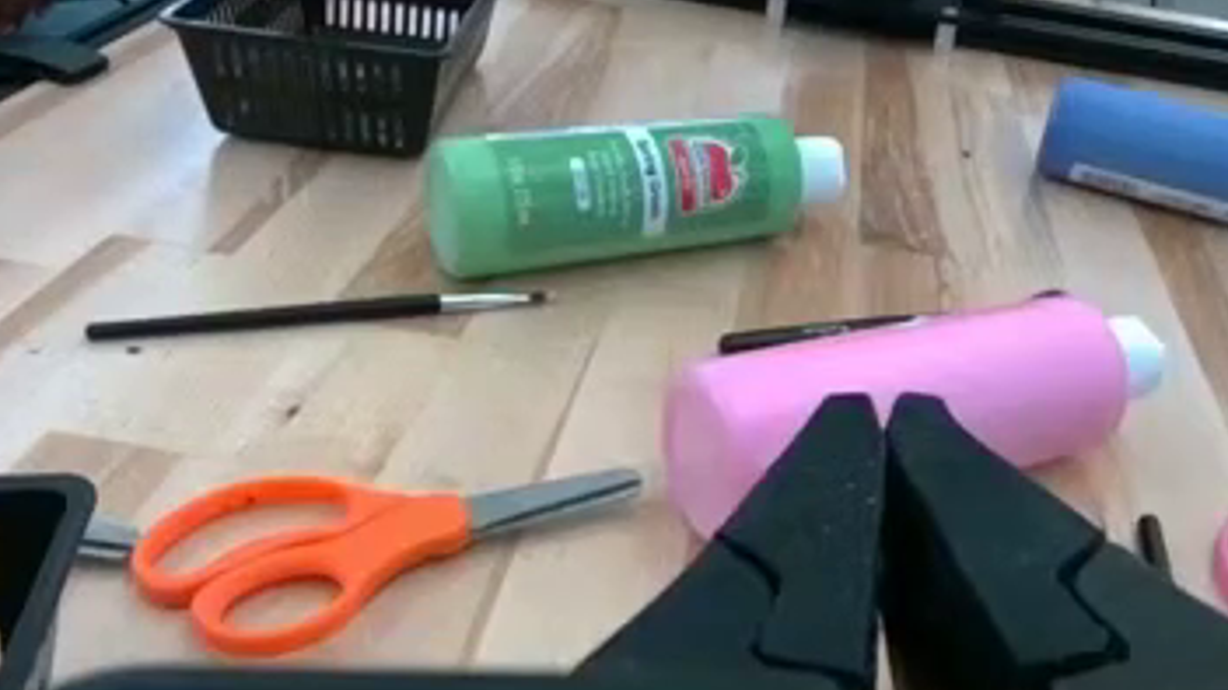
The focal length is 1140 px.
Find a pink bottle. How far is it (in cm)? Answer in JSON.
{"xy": [1033, 366], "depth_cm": 33.3}
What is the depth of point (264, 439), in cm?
31.8
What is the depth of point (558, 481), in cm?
31.3
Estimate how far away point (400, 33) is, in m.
0.581
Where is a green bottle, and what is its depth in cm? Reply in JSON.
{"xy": [582, 194], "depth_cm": 39.6}
